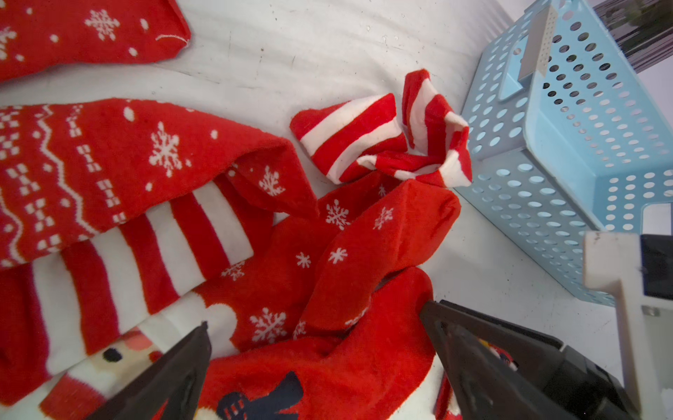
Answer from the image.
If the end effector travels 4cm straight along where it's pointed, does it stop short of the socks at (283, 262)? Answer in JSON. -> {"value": true}
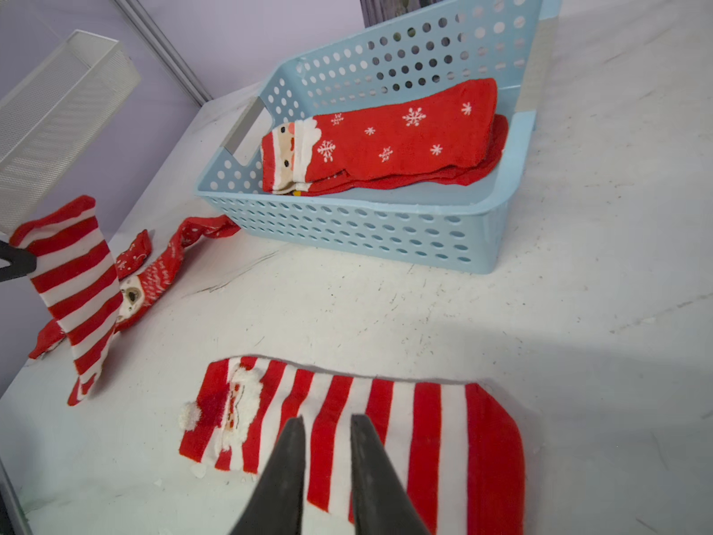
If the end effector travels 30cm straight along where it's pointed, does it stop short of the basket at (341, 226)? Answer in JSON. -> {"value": false}
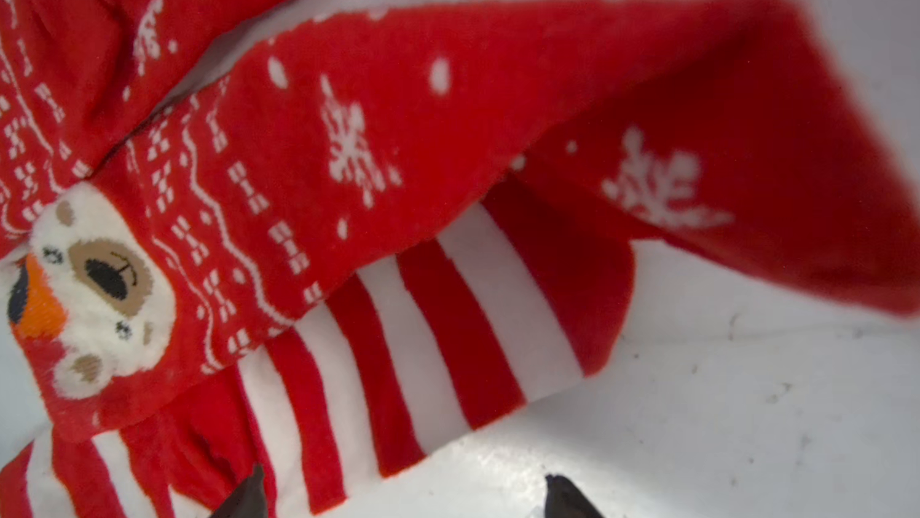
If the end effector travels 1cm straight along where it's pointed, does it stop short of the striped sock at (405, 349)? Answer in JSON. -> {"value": true}
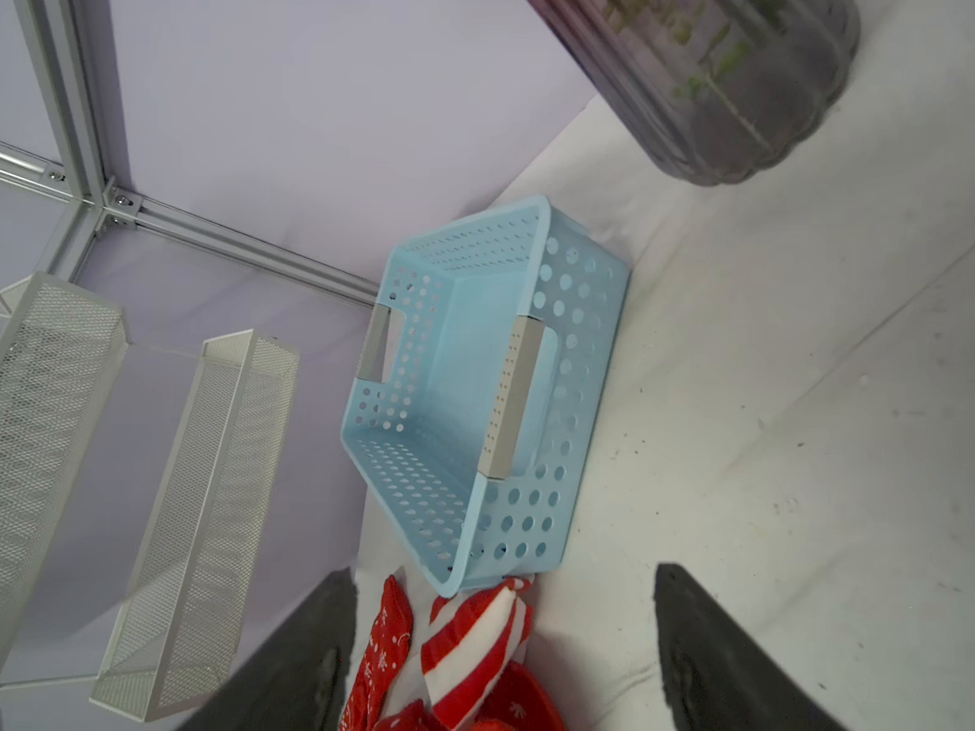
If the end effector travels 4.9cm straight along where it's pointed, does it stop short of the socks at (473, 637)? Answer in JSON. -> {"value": true}
